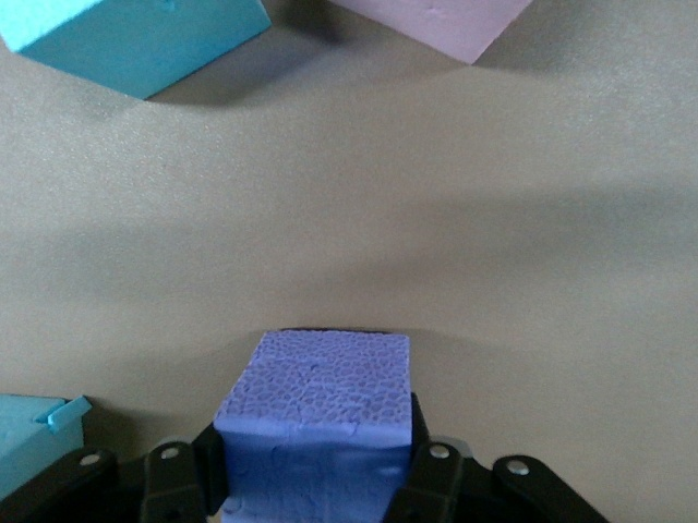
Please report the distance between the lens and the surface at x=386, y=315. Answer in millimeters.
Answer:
177 millimeters
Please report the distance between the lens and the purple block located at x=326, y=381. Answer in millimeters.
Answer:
132 millimeters
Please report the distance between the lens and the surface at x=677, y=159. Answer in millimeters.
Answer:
161 millimeters
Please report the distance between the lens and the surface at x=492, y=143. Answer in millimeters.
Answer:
162 millimeters
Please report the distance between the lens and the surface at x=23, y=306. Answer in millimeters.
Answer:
181 millimeters
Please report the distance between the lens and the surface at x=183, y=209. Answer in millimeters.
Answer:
171 millimeters
